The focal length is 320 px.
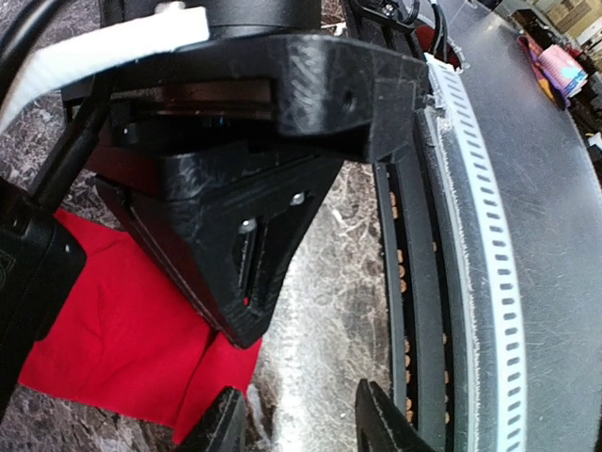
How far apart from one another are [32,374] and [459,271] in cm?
23.2

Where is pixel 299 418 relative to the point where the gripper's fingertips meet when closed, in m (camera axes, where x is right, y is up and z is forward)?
(0.001, -0.034, 0.038)

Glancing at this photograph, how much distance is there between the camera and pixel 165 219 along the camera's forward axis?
60 millimetres

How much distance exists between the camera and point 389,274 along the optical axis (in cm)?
16.9

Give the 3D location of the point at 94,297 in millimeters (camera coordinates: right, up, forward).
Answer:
(-80, -28, 111)

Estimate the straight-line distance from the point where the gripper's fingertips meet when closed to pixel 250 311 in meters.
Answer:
0.035

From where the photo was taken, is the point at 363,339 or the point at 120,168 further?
the point at 363,339

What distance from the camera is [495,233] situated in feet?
0.687

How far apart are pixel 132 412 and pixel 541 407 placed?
0.902 feet

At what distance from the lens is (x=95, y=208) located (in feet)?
0.423

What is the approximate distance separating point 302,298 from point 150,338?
7.0 centimetres

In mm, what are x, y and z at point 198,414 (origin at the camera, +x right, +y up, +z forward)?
(-36, -71, 105)

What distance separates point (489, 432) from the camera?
152mm

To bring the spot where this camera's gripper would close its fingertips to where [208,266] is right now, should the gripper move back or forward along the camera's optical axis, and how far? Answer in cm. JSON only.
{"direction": "back", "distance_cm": 1.8}

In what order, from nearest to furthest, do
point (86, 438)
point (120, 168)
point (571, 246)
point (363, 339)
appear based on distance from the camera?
point (120, 168), point (86, 438), point (363, 339), point (571, 246)

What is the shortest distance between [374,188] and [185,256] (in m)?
0.141

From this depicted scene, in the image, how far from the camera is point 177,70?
43 mm

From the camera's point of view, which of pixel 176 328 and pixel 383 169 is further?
pixel 383 169

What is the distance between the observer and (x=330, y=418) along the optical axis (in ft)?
0.434

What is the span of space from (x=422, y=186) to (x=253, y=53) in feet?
0.621

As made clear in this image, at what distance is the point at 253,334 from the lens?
0.115m

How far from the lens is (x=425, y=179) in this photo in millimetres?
206

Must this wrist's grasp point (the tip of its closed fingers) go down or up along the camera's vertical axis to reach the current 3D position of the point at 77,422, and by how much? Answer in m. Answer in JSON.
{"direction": "down", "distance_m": 0.029}

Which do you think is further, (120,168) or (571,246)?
(571,246)

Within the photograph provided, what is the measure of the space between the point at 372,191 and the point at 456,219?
67 mm

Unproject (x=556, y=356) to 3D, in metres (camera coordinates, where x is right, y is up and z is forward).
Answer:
(0.223, -0.109, 0.195)

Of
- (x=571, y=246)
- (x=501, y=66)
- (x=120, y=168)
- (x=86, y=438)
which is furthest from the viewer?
(x=501, y=66)
